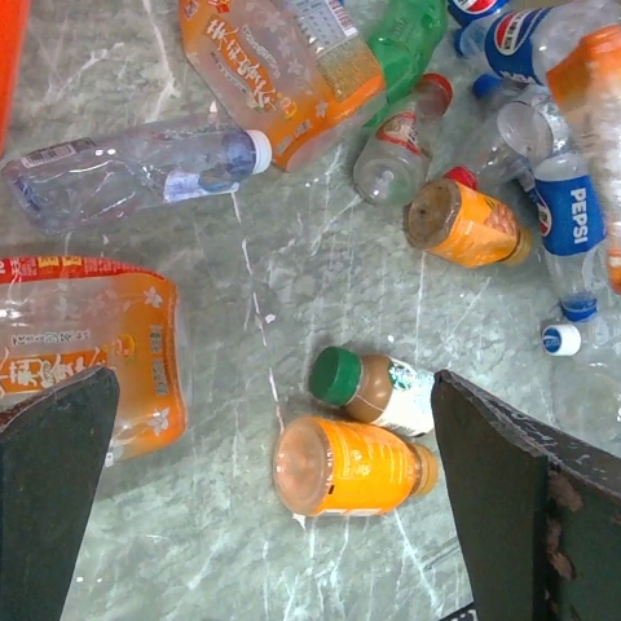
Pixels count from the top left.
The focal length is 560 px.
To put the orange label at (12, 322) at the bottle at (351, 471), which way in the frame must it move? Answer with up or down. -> down
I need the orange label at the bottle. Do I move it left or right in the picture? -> right
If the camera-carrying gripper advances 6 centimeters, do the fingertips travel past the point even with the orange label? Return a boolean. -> false
